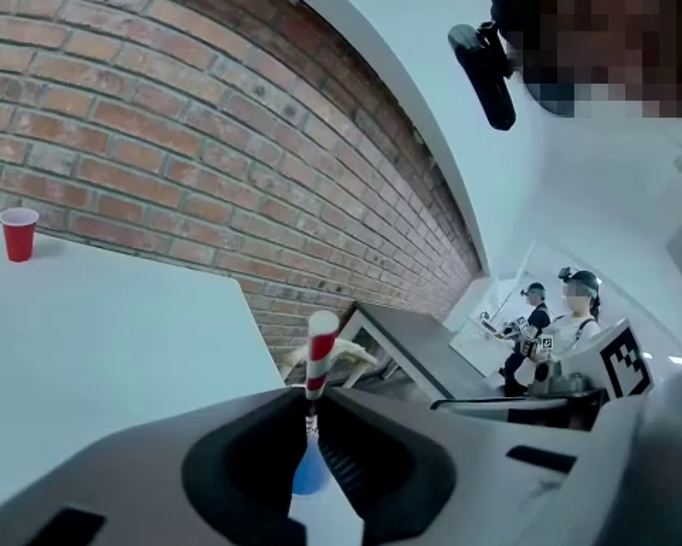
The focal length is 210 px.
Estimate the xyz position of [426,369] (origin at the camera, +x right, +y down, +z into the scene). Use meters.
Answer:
(0.337, 0.369, 0.776)

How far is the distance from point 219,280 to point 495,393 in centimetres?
142.8

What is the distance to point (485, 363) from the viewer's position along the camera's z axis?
115.8 centimetres

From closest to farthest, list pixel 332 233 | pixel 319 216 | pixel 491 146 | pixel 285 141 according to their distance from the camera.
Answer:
1. pixel 285 141
2. pixel 319 216
3. pixel 332 233
4. pixel 491 146

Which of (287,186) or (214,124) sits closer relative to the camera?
(214,124)

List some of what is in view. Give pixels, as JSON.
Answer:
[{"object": "blue cup", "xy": [309, 471]}]

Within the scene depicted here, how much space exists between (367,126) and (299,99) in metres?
0.24

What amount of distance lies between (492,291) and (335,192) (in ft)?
8.43

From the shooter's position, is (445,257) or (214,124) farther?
(445,257)

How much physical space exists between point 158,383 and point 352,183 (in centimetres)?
71.0

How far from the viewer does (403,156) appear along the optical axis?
758mm

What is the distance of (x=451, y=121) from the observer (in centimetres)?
61.3

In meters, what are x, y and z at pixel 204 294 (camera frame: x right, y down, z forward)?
(-0.309, 0.047, 0.428)

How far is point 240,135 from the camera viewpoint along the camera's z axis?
0.41 m

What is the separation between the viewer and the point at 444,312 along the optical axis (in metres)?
2.30

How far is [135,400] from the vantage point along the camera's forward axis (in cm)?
16.6

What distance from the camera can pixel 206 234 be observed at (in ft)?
1.56

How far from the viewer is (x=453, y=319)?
2438 millimetres
